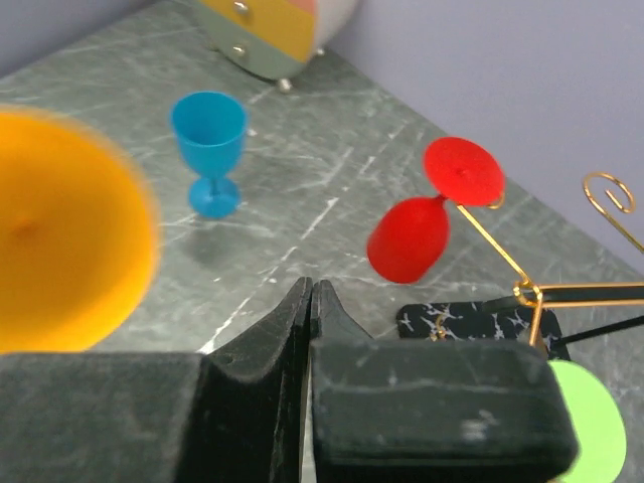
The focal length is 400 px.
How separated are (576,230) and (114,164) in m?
0.797

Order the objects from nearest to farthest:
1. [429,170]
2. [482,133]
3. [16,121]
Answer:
[16,121] → [429,170] → [482,133]

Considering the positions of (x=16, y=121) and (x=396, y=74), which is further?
(x=396, y=74)

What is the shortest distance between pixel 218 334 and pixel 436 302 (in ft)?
1.043

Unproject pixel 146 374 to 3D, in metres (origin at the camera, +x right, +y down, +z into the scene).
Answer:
(-0.015, 0.011, 0.032)

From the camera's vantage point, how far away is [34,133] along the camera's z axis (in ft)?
0.453

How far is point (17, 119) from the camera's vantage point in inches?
5.26

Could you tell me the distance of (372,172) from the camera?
678 mm

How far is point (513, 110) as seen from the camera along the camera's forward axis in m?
0.660

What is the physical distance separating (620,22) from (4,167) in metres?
0.652

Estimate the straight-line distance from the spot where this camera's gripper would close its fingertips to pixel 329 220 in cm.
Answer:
46.8

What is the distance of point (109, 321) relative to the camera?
153 millimetres

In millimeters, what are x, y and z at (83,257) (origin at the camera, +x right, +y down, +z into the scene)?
(-102, 8, 162)

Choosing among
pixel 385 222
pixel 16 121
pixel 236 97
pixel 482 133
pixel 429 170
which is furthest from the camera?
pixel 482 133

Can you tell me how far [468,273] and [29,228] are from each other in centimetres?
59.1

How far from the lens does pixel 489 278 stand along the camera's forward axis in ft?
2.100

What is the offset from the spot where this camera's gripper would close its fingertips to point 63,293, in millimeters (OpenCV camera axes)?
(-103, 5, 8)

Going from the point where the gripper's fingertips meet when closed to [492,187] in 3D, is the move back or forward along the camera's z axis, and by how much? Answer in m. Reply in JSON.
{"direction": "forward", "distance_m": 0.191}

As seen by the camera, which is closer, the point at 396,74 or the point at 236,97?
the point at 236,97

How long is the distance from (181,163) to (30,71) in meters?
0.279

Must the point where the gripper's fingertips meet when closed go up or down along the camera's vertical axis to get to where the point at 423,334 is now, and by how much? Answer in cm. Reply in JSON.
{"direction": "down", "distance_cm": 11.6}

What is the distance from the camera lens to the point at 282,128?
0.673 m

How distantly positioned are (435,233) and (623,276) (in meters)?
0.532

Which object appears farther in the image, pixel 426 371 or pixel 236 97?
pixel 236 97

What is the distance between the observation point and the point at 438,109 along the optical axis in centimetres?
74.2

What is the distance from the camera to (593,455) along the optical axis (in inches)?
9.61

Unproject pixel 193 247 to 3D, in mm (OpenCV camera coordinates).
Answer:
(-188, 12, 547)
